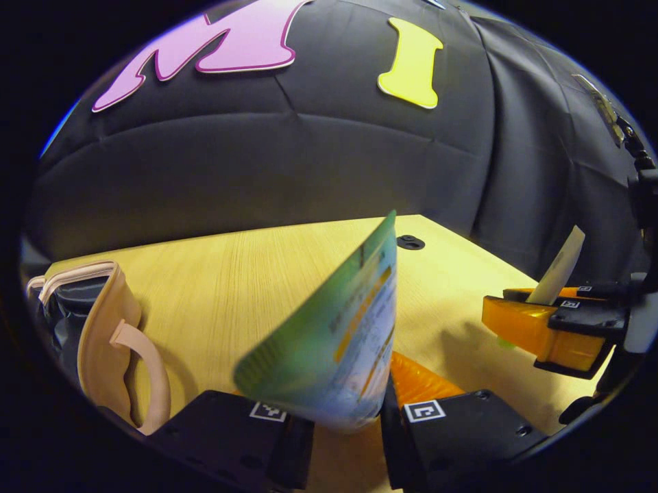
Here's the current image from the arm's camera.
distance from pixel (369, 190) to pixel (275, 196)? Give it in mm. 175
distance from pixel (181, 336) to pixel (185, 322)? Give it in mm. 21
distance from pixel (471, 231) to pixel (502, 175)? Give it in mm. 228
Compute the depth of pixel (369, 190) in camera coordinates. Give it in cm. 39.8
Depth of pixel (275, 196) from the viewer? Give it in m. 0.348
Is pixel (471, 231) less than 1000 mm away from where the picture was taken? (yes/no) yes
